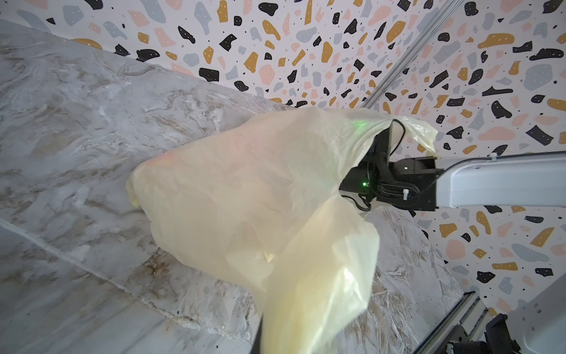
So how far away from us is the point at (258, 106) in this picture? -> Approx. 60.2 cm
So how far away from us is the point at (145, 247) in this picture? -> Approx. 26.3 cm
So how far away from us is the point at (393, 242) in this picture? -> Approx. 55.4 cm
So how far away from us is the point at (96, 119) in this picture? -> Approx. 32.8 cm
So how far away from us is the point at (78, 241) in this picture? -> Approx. 23.4 cm
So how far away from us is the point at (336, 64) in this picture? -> Approx. 68.5 cm
